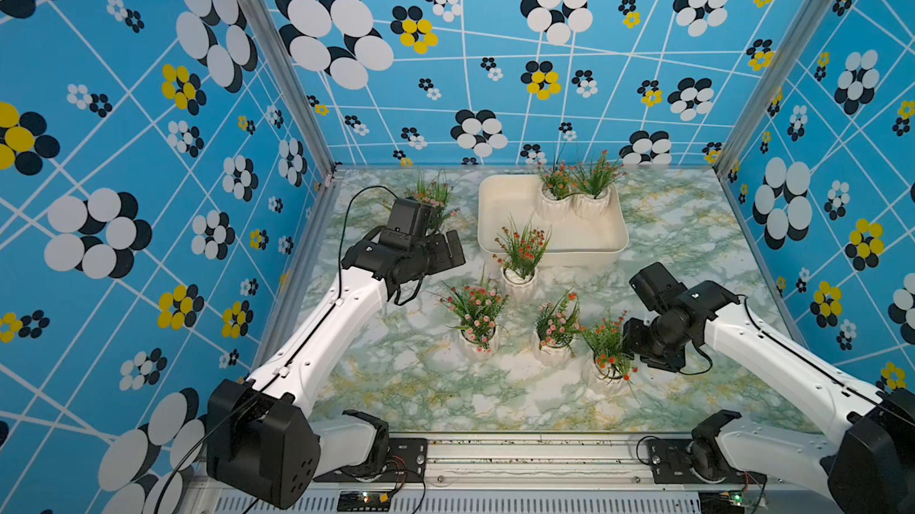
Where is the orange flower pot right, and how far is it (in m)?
(605, 170), 1.031 m
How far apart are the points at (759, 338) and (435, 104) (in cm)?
88.1
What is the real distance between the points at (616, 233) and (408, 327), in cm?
57.3
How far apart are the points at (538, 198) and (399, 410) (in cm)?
58.1
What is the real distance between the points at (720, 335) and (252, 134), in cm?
96.7
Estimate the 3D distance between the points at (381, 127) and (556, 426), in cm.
86.4
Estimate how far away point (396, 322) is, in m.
0.93
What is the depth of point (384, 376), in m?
0.85
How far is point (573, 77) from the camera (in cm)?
104.9
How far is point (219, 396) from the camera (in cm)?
40.6
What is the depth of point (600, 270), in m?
1.01
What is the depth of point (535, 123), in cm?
116.0
